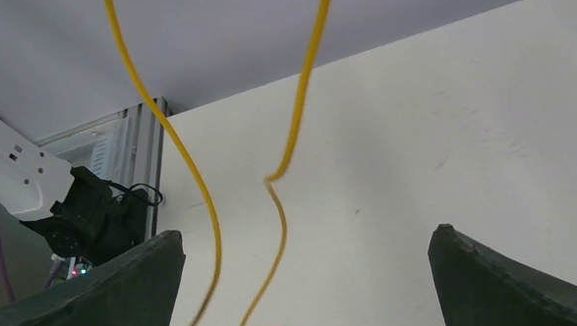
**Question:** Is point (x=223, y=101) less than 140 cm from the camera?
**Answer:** yes

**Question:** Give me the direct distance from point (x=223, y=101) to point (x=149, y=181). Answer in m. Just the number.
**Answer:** 0.183

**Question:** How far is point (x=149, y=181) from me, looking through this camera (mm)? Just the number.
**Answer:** 669

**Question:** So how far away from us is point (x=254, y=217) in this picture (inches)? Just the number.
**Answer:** 22.0

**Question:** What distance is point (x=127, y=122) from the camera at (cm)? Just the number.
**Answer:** 78.9

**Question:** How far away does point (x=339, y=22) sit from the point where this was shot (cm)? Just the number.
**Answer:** 72.3

